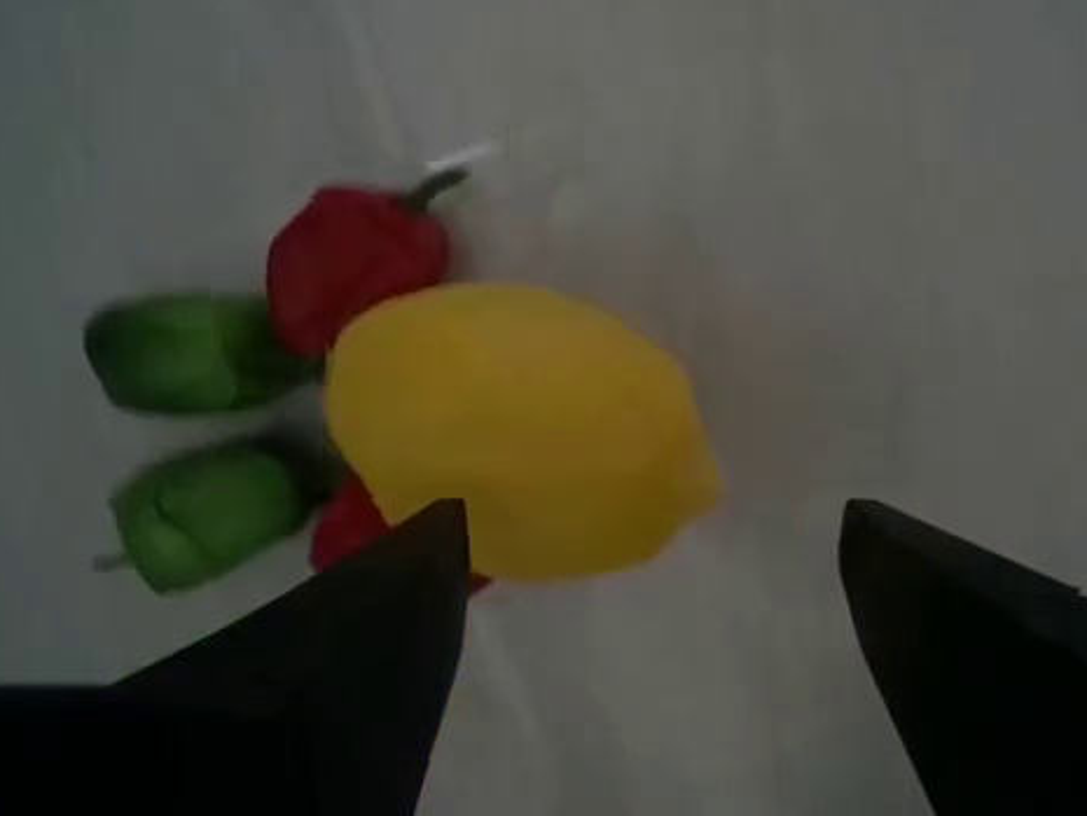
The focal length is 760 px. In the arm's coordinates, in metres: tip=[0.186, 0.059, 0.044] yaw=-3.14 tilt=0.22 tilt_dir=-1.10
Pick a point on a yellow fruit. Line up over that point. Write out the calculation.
Yellow fruit: pixel (515, 431)
Going straight down, the gripper lands at: (665, 494)
Error right in the picture ≈ -0.024 m
Error up in the picture ≈ 0.011 m
Picture right, in the arm's axes = (cos(yaw), sin(yaw)) = (cos(-3.14), sin(-3.14)) = (-1.000, -0.002)
Picture up, in the arm's axes = (-sin(yaw), cos(yaw)) = (0.002, -1.000)
Move = error right * picture right + error up * picture up = -0.024 * (-1.000, -0.002) + 0.011 * (0.002, -1.000) = (0.024, -0.011) m
Goal = tip + move = (0.186, 0.059) + (0.024, -0.011) = (0.210, 0.048) m
Distance to move = sqrt(0.024^2 + (-0.011)^2) = 0.026 m
Lined up before moving (within 0.02 m)? 0.026 >= 0.02, so no
